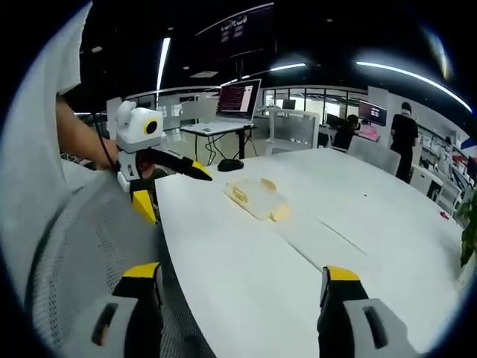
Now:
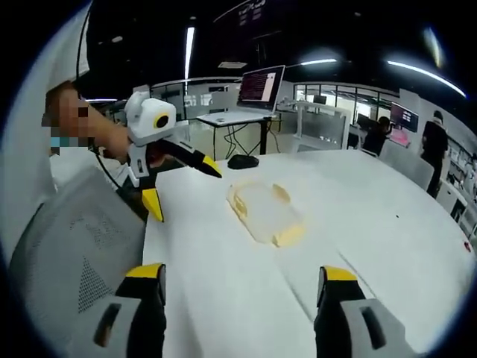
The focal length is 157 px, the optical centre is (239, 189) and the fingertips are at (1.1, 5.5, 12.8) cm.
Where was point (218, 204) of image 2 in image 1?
[217, 198]
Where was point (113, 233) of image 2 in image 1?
[131, 231]
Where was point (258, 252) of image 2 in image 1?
[261, 226]
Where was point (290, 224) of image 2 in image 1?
[280, 206]
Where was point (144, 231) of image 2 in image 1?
[159, 227]
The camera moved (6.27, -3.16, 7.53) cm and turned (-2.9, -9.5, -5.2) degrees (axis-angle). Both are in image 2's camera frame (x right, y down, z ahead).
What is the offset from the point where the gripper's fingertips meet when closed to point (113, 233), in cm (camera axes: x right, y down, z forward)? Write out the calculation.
In image 1: (131, 231)
Lens distortion: too large to triangulate
Depth by eye ~ 18.9 cm
Right of the camera ~ -20.6 cm
Down from the camera ~ 7.2 cm
From the fingertips = (right, down, depth) - fingertips = (-20.6, 7.2, 18.9) - (1.1, 5.5, 12.8) = (-21.7, 1.7, 6.1) cm
Between the fingers? no
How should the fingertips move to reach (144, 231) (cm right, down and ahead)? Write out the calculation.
In image 1: (159, 227)
Lens distortion: too large to triangulate
Depth by eye ~ 27.1 cm
Right of the camera ~ -19.5 cm
Down from the camera ~ 8.6 cm
From the fingertips = (right, down, depth) - fingertips = (-19.5, 8.6, 27.1) - (1.1, 5.5, 12.8) = (-20.6, 3.1, 14.3) cm
Between the fingers? no
